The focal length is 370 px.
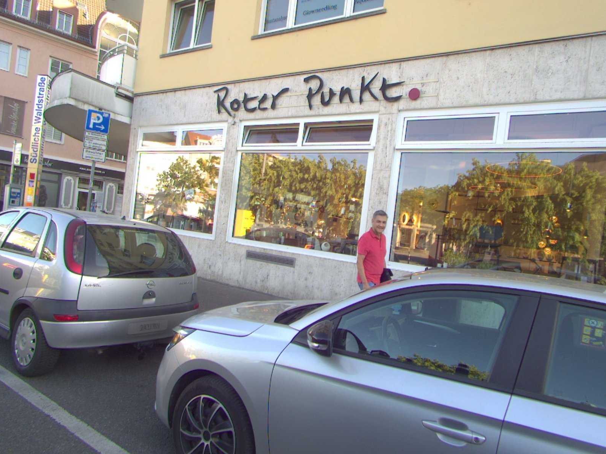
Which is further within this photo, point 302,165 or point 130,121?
point 302,165

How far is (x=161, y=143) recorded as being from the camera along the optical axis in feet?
36.0

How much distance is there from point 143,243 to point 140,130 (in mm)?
7448

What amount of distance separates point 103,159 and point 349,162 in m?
7.59

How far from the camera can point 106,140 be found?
7780 mm

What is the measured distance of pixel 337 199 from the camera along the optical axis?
12.4 metres

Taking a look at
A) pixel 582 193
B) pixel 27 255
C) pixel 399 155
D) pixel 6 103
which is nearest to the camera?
pixel 27 255

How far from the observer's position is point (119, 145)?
14268mm

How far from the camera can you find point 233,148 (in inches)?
328

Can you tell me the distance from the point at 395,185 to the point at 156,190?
7359 mm

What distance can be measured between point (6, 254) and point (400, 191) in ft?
18.0

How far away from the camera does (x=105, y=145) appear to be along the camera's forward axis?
7.77 metres

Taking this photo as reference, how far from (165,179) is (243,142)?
12.9 feet

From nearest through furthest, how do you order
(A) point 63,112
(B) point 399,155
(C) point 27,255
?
(C) point 27,255
(B) point 399,155
(A) point 63,112

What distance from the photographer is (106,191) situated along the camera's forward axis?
2590 centimetres

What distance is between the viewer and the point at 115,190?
26.3 meters

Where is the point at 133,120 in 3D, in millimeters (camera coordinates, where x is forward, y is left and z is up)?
(10389, 4595, 2776)

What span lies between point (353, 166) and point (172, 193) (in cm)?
627

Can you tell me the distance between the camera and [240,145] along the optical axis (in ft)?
27.4

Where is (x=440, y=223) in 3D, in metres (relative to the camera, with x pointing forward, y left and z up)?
(11.11, -4.13, 0.10)

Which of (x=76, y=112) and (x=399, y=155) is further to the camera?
(x=76, y=112)

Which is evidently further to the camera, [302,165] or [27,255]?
[302,165]

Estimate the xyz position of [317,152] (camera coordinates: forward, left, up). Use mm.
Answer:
(7232, -277, 1384)
